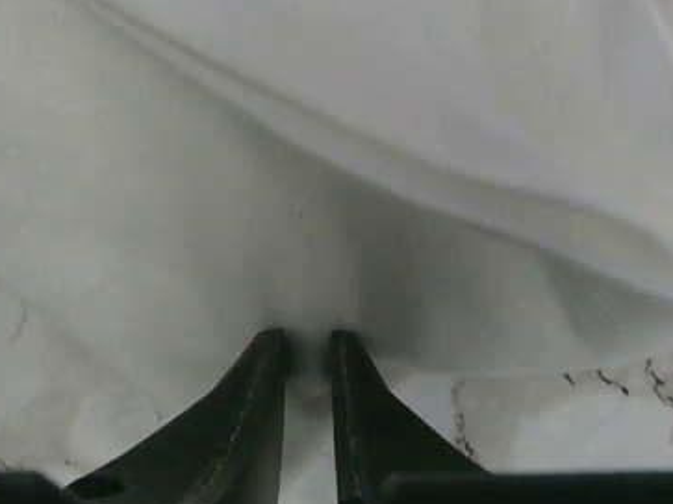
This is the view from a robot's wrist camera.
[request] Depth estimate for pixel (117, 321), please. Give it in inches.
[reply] Somewhere near 5.9 inches.
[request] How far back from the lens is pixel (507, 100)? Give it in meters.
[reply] 0.132 meters.
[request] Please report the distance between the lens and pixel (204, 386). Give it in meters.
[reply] The depth is 0.158 meters.
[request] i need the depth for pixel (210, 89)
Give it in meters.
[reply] It's about 0.129 meters away.
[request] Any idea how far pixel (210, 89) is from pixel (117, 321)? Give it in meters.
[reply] That's roughly 0.053 meters.
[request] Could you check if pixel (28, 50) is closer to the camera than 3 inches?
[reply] no
